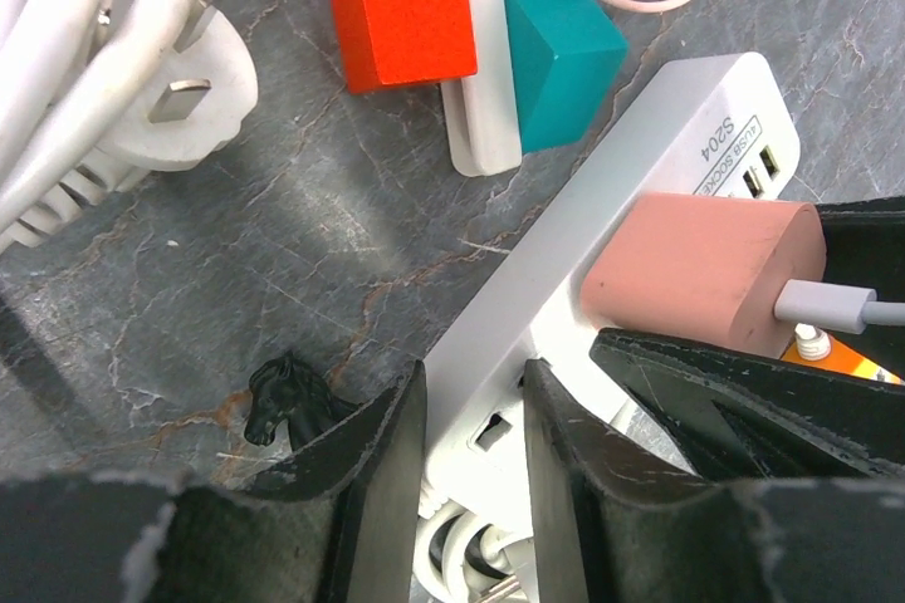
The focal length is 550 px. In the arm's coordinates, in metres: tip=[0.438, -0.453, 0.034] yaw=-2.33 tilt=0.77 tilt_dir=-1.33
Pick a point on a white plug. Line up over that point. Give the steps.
White plug: pixel (190, 94)
Going straight down, the gripper lands at: (472, 371)
Offset right in the picture ≈ -0.061 m
Offset up in the picture ≈ 0.067 m
Picture right, in the arm's axes = (cos(yaw), sin(yaw)) = (cos(-2.33), sin(-2.33)) = (-0.688, -0.725)
Picture up, in the arm's axes = (-sin(yaw), cos(yaw)) = (0.725, -0.688)
Move = offset right · picture right + offset up · picture up = -0.061 · (-0.688, -0.725) + 0.067 · (0.725, -0.688) = (0.091, -0.002) m
Target = tip + move = (0.438, -0.453) + (0.091, -0.002) = (0.529, -0.455) m
Length of the move = √(0.091² + (-0.002)²) = 0.091 m
Lined up already (within 0.02 m)? 0.091 ≥ 0.02, so no
